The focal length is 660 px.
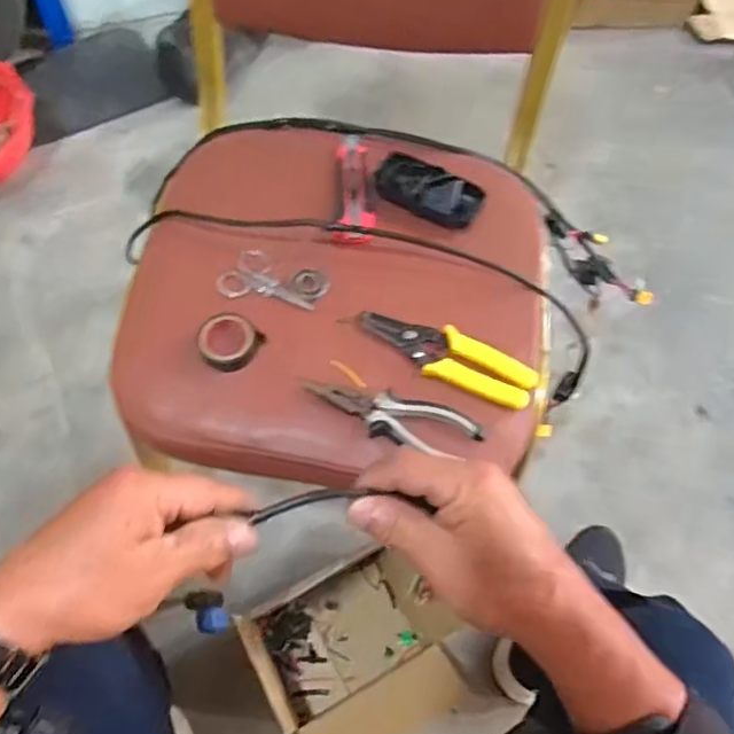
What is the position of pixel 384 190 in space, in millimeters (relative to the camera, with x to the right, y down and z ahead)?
(17, -175, 656)

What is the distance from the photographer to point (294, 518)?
2.972 feet

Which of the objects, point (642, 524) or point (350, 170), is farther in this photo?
point (642, 524)

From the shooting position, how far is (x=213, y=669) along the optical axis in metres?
0.861

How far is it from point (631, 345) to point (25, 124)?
106.8 centimetres

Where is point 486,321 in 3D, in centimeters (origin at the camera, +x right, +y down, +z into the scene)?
(10.9, -4.2, 61.6)

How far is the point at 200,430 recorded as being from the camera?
0.559 metres

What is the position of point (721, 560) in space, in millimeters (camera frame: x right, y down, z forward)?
(482, 263, 934)

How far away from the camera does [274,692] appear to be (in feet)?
2.391

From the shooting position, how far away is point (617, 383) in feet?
3.472

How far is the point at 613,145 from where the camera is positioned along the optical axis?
123.0 centimetres

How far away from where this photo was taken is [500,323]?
0.615m

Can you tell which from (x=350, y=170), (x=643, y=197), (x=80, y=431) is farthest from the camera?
(x=643, y=197)

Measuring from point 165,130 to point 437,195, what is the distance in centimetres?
80.5

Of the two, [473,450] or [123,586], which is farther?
[473,450]

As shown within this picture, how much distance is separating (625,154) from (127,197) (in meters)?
0.909

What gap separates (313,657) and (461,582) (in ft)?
1.993

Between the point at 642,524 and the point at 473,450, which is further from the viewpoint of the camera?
the point at 642,524

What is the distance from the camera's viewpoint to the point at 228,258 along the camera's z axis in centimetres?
61.6

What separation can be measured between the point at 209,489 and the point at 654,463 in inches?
33.09

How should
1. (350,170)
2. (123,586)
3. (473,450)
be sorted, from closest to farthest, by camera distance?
(123,586) < (473,450) < (350,170)

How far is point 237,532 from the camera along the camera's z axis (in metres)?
0.344

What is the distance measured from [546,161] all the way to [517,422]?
0.863 m
